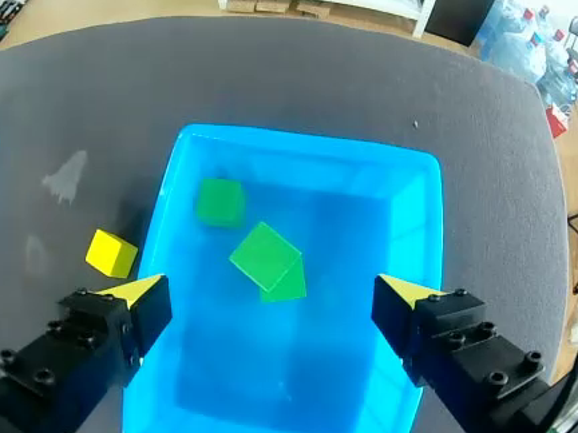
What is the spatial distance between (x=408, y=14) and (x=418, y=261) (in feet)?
4.750

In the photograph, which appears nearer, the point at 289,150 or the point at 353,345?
the point at 289,150

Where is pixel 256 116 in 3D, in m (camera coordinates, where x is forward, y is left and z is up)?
(0.249, 0.030, 0.092)

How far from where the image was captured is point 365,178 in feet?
0.610

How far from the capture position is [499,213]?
0.219m

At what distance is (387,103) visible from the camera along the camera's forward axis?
249 mm

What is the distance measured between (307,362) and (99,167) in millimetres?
267

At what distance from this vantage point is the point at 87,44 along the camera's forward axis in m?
0.300

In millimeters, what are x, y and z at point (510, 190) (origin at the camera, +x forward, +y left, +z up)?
(223, -226, 18)

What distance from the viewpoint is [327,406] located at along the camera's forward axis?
18.3 centimetres

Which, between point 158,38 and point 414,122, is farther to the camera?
point 158,38

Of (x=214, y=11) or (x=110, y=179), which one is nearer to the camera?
(x=110, y=179)

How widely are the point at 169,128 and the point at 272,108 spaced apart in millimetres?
103

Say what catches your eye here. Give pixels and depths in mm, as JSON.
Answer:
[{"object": "loose yellow cube", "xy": [110, 254], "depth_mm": 191}, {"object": "bin wall", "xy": [296, 140], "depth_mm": 160}, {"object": "green cubes", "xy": [220, 201], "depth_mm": 206}]

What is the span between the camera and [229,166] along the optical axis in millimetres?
199

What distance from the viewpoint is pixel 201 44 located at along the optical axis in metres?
0.278

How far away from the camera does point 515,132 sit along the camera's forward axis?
0.238 metres

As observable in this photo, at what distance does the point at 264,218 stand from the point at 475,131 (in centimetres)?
23.2
